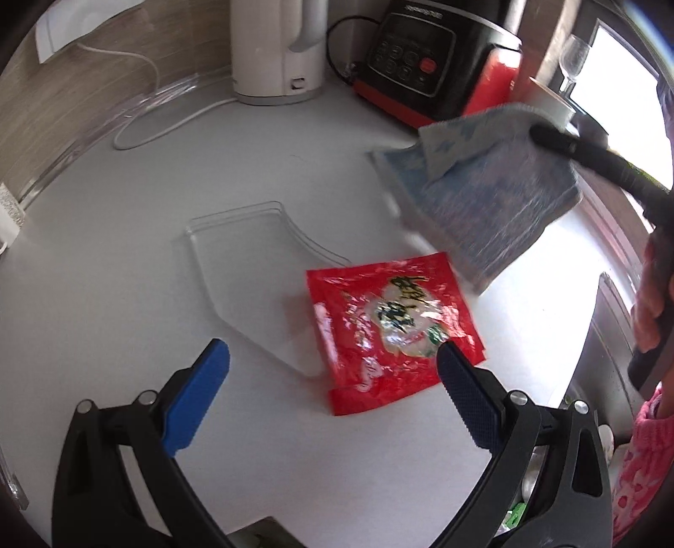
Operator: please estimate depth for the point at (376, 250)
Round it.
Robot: It's 0.20 m away.
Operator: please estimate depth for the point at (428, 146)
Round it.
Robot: It's 0.20 m away.
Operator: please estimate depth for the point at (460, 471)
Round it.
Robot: It's 0.13 m away.
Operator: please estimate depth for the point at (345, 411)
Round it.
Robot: It's 0.14 m away.
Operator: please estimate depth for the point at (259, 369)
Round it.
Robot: It's 0.15 m away.
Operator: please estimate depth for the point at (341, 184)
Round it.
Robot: It's 0.24 m away.
